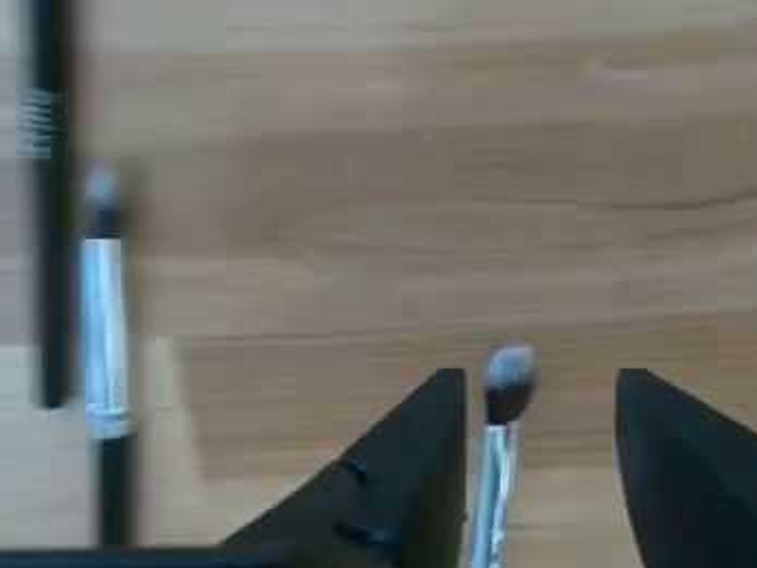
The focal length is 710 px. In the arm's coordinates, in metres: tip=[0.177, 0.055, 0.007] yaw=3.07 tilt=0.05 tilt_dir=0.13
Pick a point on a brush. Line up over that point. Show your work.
Brush: at (104, 253)
Where the gripper would land: (543, 281)
Error right in the image ≈ -0.081 m
Error up in the image ≈ 0.013 m
Image right, in the arm's axes = (cos(yaw), sin(yaw)) = (cos(3.07), sin(3.07)) = (-0.997, 0.072)
Image up, in the arm's axes = (-sin(yaw), cos(yaw)) = (-0.072, -0.997)
Move = error right × image right + error up × image up = -0.081 × (-0.997, 0.072) + 0.013 × (-0.072, -0.997) = (0.080, -0.019) m
New position = tip + move = (0.177, 0.055) + (0.080, -0.019) = (0.257, 0.036) m
Distance to move = √(0.080² + (-0.019)²) = 0.082 m
Lined up already (within 0.02 m)? 0.082 ≥ 0.02, so no
